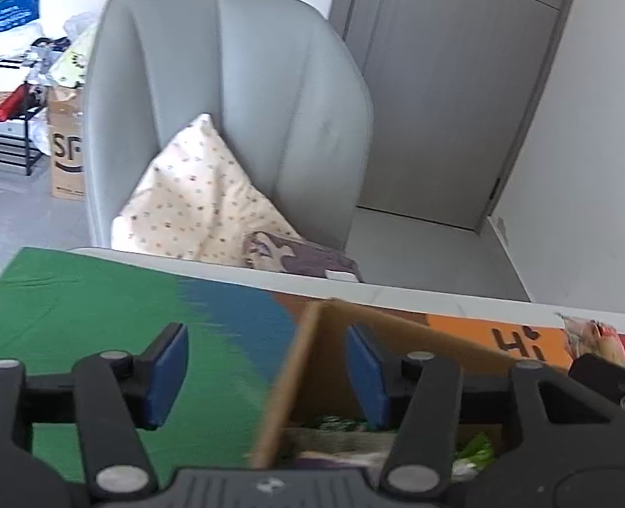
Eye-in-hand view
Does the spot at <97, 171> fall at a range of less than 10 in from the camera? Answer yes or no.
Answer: no
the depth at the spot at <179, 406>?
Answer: The spot at <179, 406> sits about 28.0 cm away.
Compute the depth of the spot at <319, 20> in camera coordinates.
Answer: Around 73.9 cm.
